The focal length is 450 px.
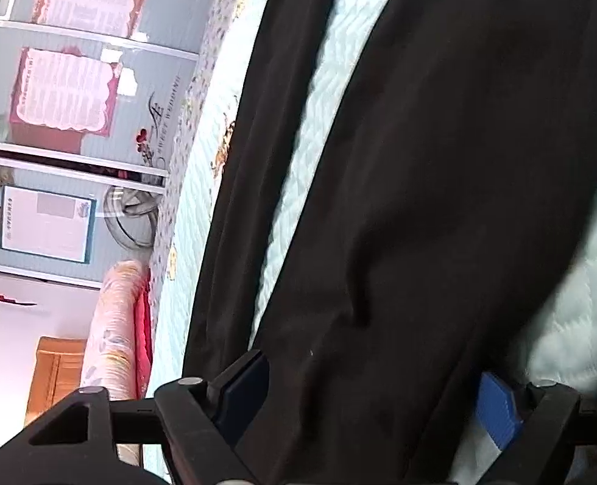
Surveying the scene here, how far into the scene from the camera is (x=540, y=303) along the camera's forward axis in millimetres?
113

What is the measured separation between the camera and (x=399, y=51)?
18.8 cm

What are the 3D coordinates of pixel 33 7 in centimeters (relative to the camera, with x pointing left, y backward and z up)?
(151.3, -194.4, 127.3)

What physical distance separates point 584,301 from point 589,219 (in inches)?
0.86

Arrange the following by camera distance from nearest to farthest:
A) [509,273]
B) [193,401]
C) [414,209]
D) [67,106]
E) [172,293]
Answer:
1. [193,401]
2. [509,273]
3. [414,209]
4. [172,293]
5. [67,106]

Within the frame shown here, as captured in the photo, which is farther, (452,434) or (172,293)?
(172,293)

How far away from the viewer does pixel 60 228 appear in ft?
8.20

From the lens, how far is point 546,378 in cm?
10.8

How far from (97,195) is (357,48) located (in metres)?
2.55

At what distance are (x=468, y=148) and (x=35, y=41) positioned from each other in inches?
104.99

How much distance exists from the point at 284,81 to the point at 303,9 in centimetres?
6.1

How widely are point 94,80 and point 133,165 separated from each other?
0.55 m

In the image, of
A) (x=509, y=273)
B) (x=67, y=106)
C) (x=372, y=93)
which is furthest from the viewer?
(x=67, y=106)

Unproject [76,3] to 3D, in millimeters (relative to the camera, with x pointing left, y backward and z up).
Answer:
(1262, -2018, 1283)

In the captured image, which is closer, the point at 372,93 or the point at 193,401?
the point at 193,401

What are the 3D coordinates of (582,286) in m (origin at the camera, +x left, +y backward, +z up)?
(-0.073, -0.101, -0.011)

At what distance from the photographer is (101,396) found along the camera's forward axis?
8.5 centimetres

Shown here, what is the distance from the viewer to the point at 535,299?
114 mm

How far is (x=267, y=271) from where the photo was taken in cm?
34.9

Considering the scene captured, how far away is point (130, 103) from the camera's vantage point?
2.34 m

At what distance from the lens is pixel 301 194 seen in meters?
0.31
